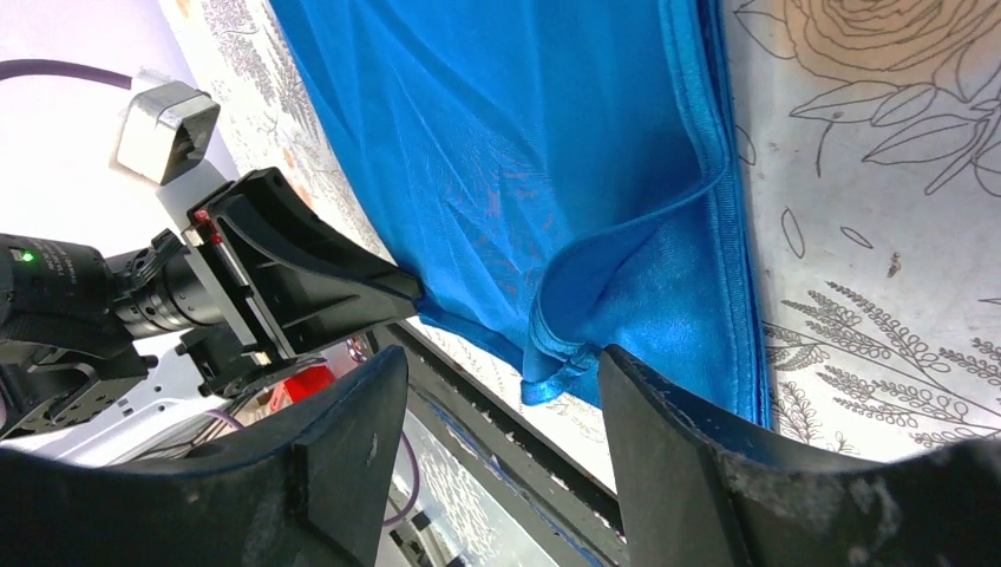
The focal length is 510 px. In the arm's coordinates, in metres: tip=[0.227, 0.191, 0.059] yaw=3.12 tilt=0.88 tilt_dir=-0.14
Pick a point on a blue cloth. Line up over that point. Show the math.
Blue cloth: pixel (527, 121)
Going straight down, the gripper lands at: (617, 276)
Offset right in the picture ~ -0.049 m
Offset up in the picture ~ 0.036 m
Picture right, in the arm's axes = (cos(yaw), sin(yaw)) = (cos(3.12), sin(3.12)) = (-1.000, 0.022)
Picture up, in the arm's axes = (-sin(yaw), cos(yaw)) = (-0.022, -1.000)
Move = offset right * picture right + offset up * picture up = -0.049 * (-1.000, 0.022) + 0.036 * (-0.022, -1.000) = (0.048, -0.037) m
New position = tip + move = (0.227, 0.191) + (0.048, -0.037) = (0.275, 0.154) m
Length of the move = sqrt(0.048**2 + (-0.037)**2) = 0.061 m
Lined up already (within 0.02 m)? 0.061 >= 0.02, so no
